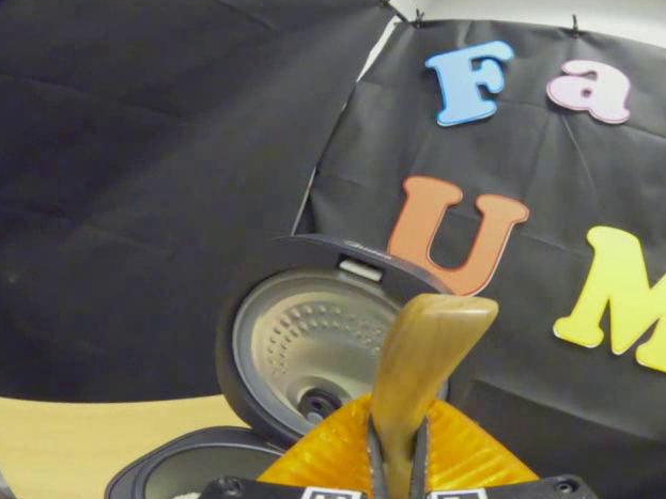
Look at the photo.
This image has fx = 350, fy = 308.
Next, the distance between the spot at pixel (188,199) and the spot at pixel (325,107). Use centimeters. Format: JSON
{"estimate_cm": 48.3}

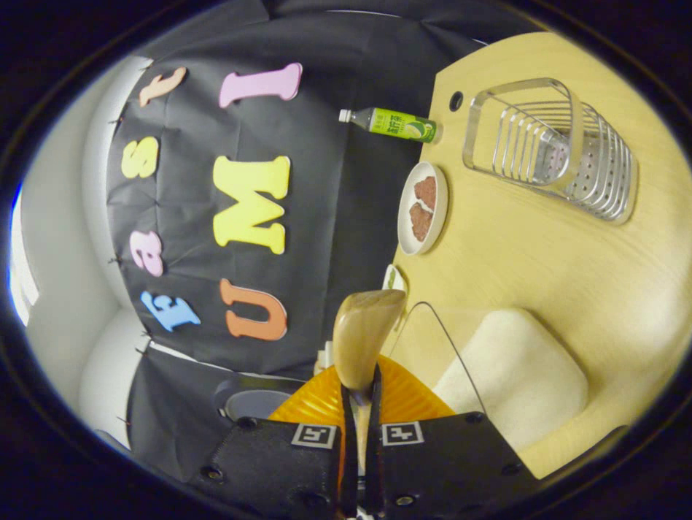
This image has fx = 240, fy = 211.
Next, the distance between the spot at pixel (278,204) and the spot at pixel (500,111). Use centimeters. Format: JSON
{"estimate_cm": 68.9}

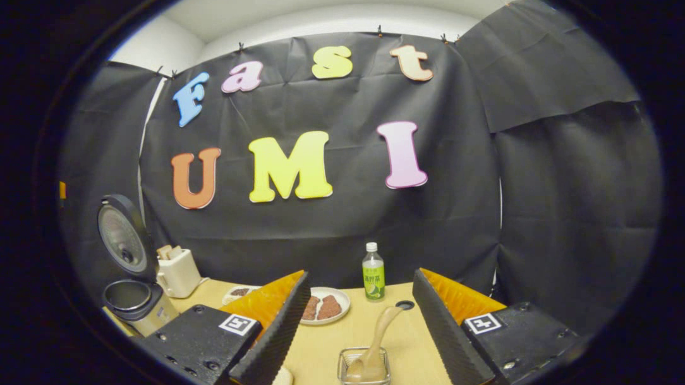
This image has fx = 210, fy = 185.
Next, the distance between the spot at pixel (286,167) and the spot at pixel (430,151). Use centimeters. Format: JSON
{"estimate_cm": 60.4}

